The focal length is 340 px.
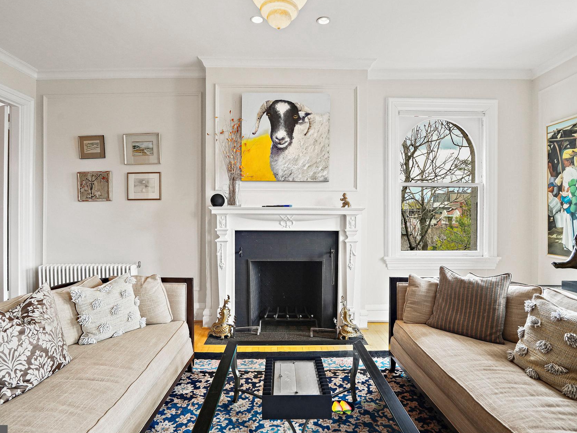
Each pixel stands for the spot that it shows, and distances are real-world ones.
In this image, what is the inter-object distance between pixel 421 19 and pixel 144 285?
9.44ft

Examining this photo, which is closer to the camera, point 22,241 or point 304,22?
point 304,22

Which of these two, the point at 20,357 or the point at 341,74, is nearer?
the point at 20,357

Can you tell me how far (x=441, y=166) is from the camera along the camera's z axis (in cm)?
373

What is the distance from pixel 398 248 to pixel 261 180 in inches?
63.8

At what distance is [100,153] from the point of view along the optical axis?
11.7ft

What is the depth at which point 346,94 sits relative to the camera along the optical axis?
344 centimetres

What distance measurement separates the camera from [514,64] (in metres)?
3.46

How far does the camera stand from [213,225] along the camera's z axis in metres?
3.44

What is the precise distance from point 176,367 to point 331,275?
1.73m

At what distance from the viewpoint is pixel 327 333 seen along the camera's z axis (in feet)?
10.7

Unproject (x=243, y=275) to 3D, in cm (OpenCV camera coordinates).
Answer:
(-45, 59, 336)

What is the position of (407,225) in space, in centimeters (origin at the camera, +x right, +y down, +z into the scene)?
(130, 10, 371)

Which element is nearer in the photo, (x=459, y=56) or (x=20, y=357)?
(x=20, y=357)

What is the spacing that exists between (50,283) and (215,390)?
9.46 ft

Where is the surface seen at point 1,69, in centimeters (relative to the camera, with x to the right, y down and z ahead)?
(-273, -139, 319)

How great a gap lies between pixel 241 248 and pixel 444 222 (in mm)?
2221

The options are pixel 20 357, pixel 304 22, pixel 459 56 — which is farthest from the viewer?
pixel 459 56

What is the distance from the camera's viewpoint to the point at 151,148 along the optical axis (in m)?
3.56

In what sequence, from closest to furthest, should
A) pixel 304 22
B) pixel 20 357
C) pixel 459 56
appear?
pixel 20 357 < pixel 304 22 < pixel 459 56

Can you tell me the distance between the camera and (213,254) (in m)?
3.44

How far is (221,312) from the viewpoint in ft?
10.4

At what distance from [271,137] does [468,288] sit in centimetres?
217
